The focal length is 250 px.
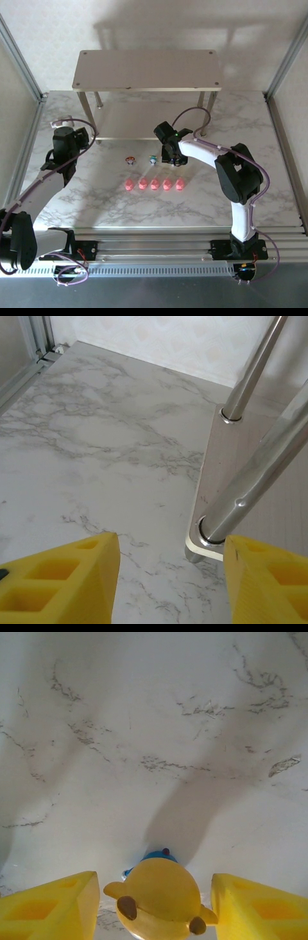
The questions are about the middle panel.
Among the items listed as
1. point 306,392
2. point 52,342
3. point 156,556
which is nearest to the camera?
point 306,392

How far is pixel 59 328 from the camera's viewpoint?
47.2cm

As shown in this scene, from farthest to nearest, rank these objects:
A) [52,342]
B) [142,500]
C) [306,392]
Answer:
[52,342] → [142,500] → [306,392]

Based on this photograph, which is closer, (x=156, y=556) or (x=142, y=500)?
(x=156, y=556)

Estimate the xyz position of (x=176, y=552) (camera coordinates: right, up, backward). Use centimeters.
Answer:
(2.4, -8.9, -27.2)

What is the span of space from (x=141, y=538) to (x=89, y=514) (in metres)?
0.06

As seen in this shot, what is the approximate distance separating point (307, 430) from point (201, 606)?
205 millimetres

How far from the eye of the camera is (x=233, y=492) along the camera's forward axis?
6.57 inches

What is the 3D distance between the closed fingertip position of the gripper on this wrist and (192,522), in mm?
134

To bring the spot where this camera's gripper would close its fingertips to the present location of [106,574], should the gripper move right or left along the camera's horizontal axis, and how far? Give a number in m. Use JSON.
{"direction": "left", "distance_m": 0.022}

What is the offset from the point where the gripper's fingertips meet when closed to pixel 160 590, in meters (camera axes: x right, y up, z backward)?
(-0.001, -0.090, -0.153)

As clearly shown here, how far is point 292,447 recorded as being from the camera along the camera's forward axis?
0.12 m

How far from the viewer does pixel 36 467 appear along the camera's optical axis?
311 mm

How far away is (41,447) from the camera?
1.079 feet

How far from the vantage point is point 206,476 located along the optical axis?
254mm

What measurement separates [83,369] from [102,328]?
0.09 m

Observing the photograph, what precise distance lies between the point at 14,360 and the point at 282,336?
0.45 m

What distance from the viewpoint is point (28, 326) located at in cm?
44.9

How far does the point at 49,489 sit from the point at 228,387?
35.0 cm

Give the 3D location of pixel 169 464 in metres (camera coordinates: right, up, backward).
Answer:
(0.022, 0.007, -0.338)

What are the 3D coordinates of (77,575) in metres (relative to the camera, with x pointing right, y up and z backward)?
(-0.019, -0.027, -0.065)

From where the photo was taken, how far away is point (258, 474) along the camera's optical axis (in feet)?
0.46

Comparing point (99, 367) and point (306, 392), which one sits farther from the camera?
point (99, 367)

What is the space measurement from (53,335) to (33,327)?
0.123ft

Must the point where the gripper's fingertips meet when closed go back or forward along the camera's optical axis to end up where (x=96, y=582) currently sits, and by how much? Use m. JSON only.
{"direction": "back", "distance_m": 0.023}

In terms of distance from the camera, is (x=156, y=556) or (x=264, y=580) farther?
(x=156, y=556)

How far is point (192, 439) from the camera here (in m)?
0.37
